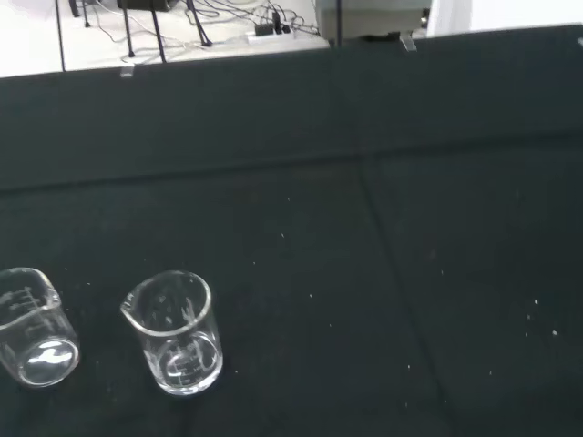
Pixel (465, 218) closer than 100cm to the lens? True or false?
true
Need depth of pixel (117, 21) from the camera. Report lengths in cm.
287.7cm
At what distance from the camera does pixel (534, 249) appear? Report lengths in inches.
24.2in
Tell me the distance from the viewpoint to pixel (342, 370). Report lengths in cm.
51.1cm
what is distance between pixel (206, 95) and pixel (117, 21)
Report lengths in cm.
228.0cm
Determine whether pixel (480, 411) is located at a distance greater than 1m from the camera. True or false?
false
